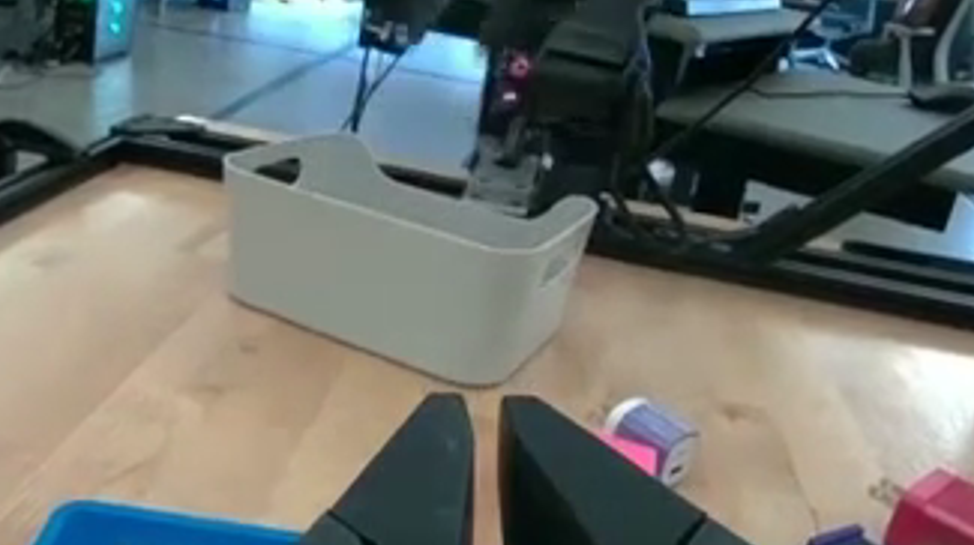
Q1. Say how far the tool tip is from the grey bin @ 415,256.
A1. approx 0.391 m

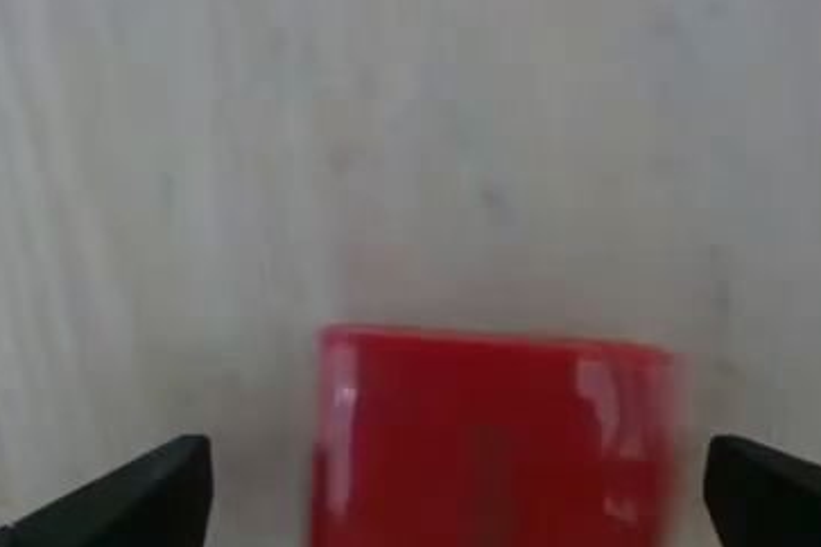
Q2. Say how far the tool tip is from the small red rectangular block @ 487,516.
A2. approx 0.021 m

